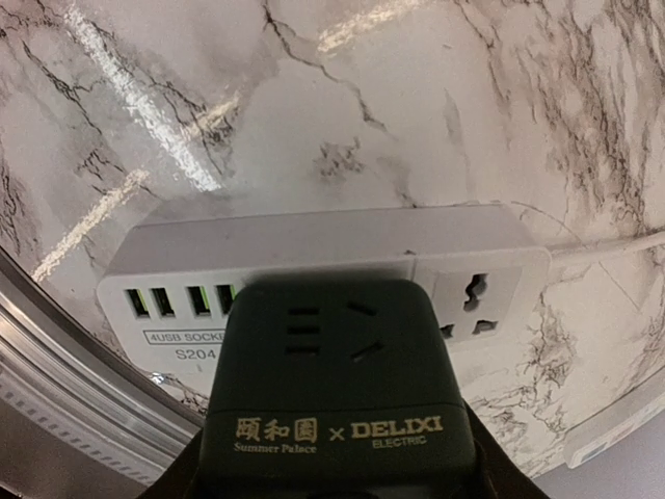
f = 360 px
Question: Of the two ends of the x-interval covering the long white power strip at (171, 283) and the dark green cube adapter, which, left or right, is set by the dark green cube adapter?
Answer: right

Question: With pixel rows counted downward from the top edge, which has the smaller row number, the dark green cube adapter or the long white power strip?
Answer: the long white power strip

Question: Suppose a fan blew on the long white power strip from the side that faces the centre of the picture. Which way would it get pushed, left or right?
Answer: left

Question: If y grows downward from the top of the photo, does the dark green cube adapter have a smaller y than the long white power strip?
Answer: no

Question: Switching sharp focus from the long white power strip to the dark green cube adapter, should the focus distance move farther or nearer?
Answer: nearer

Question: Would the long white power strip lead if the dark green cube adapter and the long white power strip got reeled in toward the camera together?
Answer: no

